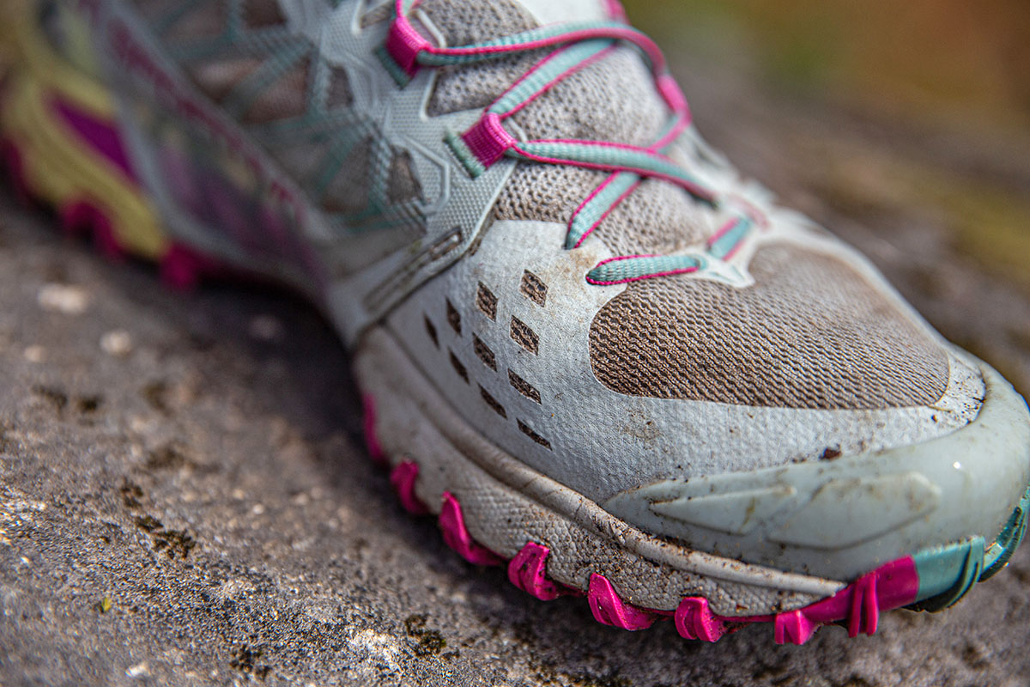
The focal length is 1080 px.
> From this vantage point, how far off is the teal rubber trim located at (948, 573) in inches? A rough figure will do. Answer in a sentence.
The teal rubber trim located at (948, 573) sits 7 inches from the camera.
> Determine whether the purple accent on shoe located at (869, 598) is positioned at a distance of less than 17 inches from the camera.
yes
> camera to the pink lug located at (614, 607) distance pls
Report lengths in inches. A rough figure will do. Answer in a sentence.
The range from the camera to the pink lug located at (614, 607) is 8 inches.
